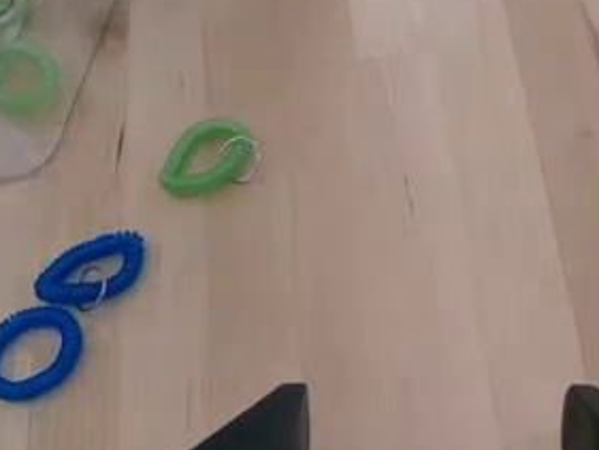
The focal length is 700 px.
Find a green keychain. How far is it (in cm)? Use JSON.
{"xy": [186, 186], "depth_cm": 38.7}
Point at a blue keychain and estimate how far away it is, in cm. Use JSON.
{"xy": [67, 293], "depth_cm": 36.6}
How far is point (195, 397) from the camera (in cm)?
34.7
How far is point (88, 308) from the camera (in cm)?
36.7
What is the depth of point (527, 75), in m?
0.408
